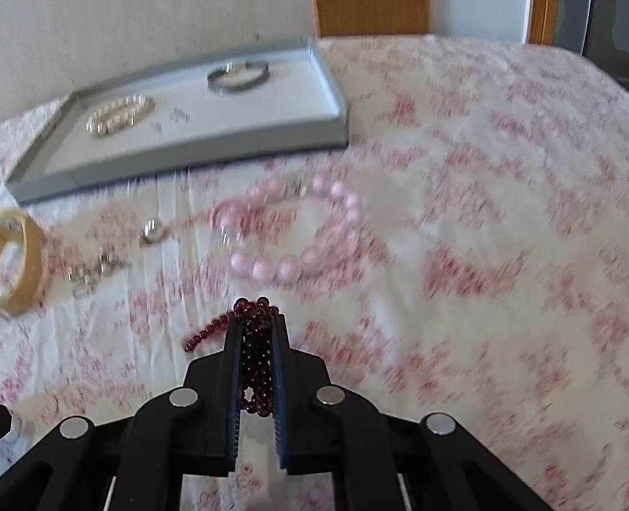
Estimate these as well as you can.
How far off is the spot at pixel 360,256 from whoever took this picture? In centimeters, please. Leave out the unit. 19.1
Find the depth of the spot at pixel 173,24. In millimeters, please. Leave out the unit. 378
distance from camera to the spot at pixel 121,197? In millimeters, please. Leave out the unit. 234
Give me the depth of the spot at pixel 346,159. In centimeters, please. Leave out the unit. 24.4
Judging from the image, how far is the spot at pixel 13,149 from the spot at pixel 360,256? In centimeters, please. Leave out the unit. 44.4
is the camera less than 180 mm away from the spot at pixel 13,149 no
